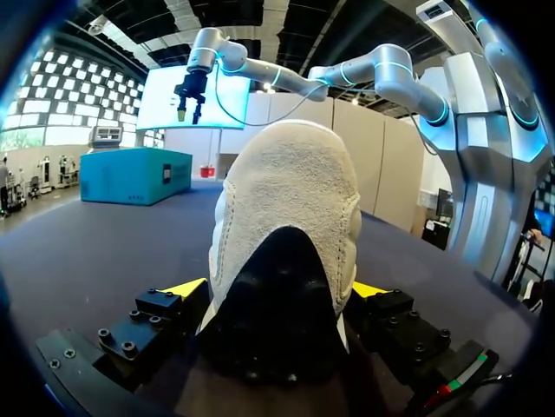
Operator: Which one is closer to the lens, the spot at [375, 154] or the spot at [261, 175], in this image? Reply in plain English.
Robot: Of the spot at [261, 175] and the spot at [375, 154], the one nearer the lens is the spot at [261, 175].
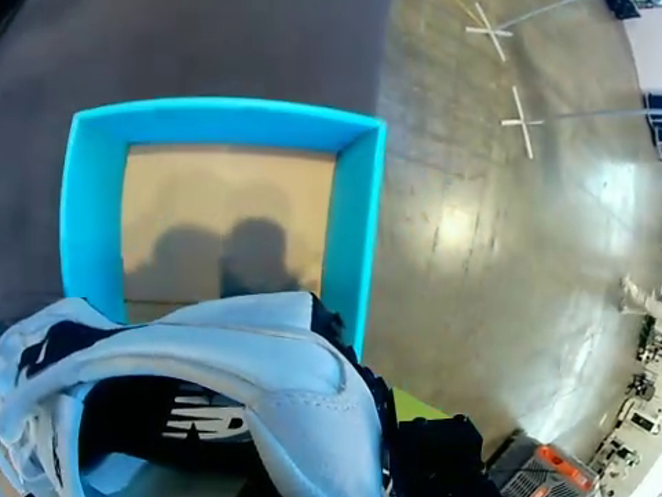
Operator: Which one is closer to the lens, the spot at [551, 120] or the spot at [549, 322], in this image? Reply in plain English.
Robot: Of the spot at [549, 322] and the spot at [551, 120], the one nearer the lens is the spot at [551, 120].
